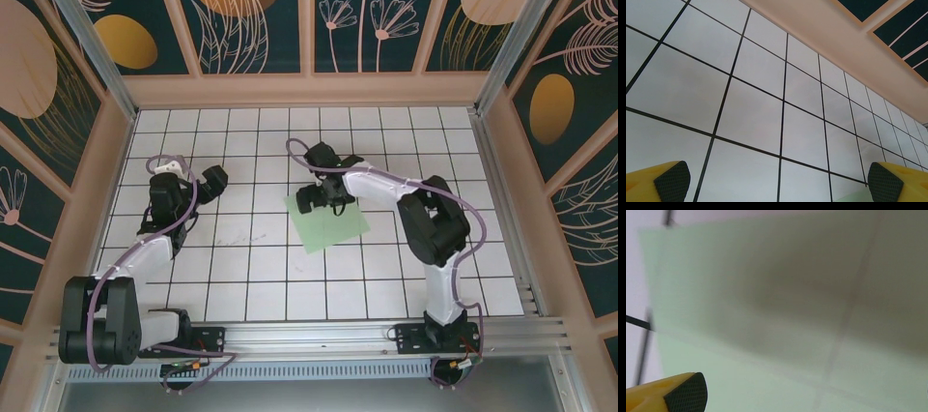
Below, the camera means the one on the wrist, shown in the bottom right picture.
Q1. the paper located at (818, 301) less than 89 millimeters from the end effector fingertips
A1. Yes.

